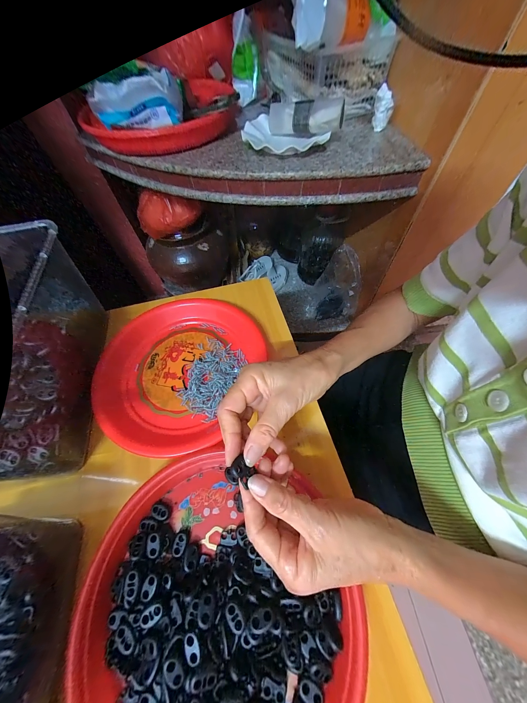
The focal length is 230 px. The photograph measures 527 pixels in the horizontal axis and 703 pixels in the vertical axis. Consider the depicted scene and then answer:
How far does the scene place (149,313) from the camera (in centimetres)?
36.2

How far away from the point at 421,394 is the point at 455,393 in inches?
5.62

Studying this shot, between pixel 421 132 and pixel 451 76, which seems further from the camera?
pixel 421 132

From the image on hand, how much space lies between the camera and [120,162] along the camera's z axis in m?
0.550

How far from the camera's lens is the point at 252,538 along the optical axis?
17.7 centimetres

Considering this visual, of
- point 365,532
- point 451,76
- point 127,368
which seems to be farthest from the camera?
point 451,76

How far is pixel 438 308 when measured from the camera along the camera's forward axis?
298 millimetres

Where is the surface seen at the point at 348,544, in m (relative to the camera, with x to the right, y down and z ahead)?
(0.060, 0.136, 0.163)

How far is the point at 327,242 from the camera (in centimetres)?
83.6

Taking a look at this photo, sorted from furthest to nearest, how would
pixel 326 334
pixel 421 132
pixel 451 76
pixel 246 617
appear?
pixel 326 334 → pixel 421 132 → pixel 451 76 → pixel 246 617

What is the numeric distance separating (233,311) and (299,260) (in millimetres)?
721

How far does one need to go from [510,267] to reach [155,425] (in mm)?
400

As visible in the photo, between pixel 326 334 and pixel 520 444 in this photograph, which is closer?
pixel 520 444

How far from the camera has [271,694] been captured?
0.181 m

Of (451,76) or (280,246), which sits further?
(280,246)

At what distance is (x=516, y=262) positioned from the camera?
193 mm

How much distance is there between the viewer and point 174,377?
0.327m

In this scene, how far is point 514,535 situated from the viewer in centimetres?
22.5

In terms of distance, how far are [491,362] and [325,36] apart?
644mm

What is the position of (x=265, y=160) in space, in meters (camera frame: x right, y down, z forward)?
(0.004, -0.368, 0.446)

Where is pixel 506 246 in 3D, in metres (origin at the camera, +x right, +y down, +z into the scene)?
(0.215, -0.093, 0.205)

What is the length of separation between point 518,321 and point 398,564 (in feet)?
0.679

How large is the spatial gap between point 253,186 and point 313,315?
535 millimetres
